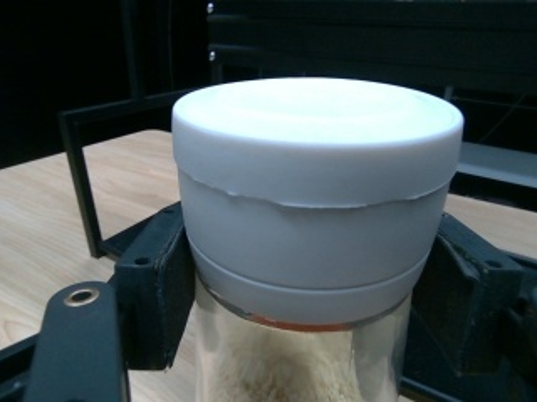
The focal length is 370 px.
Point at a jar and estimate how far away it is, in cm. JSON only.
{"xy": [316, 158], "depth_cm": 5.5}
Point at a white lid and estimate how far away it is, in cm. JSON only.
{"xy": [291, 141], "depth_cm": 5.5}
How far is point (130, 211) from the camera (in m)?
0.330
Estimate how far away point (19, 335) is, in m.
0.199
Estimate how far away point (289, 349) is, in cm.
7.2
